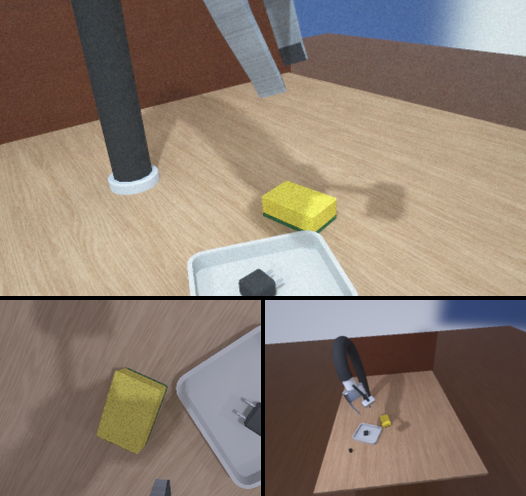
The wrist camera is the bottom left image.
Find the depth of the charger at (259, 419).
About 12.2 inches.
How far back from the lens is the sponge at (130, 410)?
Looks like 14.3 inches.
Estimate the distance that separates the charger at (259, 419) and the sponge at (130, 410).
About 6.4 inches apart.
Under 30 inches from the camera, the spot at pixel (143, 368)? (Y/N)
Y
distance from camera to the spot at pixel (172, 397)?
Estimated at 14.8 inches.
